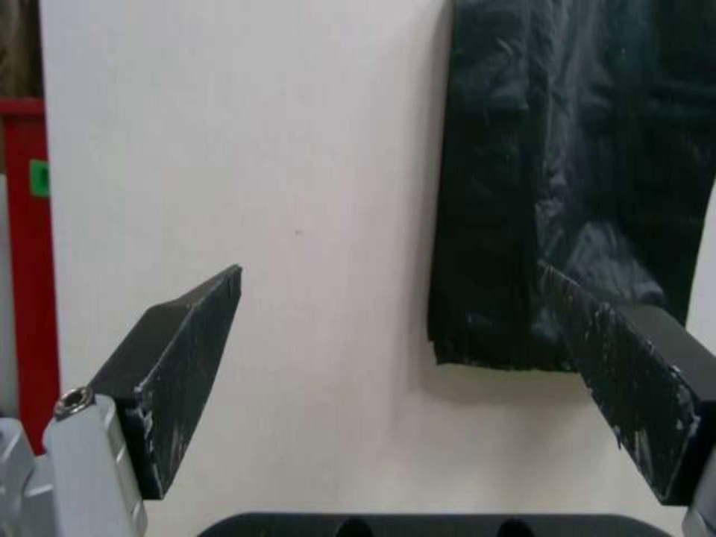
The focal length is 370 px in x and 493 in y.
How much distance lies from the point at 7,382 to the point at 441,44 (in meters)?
0.795

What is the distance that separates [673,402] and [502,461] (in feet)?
1.435

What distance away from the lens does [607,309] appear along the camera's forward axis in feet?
0.296

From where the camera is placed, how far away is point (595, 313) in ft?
0.311

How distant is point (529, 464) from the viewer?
0.460 metres

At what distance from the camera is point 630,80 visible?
36.1 cm

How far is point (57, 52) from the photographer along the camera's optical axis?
362 mm

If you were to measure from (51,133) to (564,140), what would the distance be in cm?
52.5

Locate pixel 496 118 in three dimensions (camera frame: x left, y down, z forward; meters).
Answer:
(-0.134, -0.109, 0.351)

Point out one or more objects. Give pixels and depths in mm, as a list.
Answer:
- pack (582, 149): 362 mm

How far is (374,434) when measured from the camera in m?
0.439

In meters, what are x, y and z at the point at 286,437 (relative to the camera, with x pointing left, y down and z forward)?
(0.087, 0.152, 0.433)

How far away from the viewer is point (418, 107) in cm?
38.5

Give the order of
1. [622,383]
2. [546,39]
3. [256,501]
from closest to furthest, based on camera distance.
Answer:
1. [622,383]
2. [546,39]
3. [256,501]

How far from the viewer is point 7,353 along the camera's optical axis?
0.602m

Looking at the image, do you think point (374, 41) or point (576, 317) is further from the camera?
point (374, 41)

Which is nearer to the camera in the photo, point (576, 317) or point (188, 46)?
point (576, 317)

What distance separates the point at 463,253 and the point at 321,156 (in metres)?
0.167
